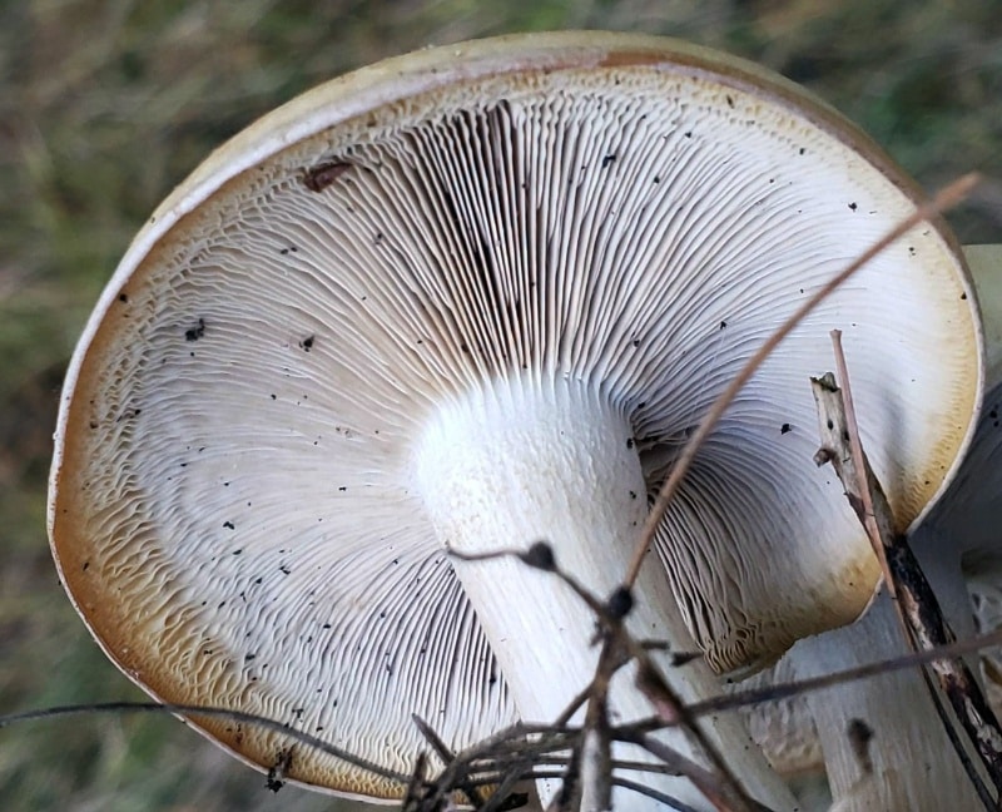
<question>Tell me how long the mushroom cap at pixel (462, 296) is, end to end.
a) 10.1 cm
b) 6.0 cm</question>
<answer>a) 10.1 cm</answer>
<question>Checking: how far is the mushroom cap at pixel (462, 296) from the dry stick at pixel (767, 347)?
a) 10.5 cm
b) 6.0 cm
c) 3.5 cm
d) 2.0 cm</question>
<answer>c) 3.5 cm</answer>
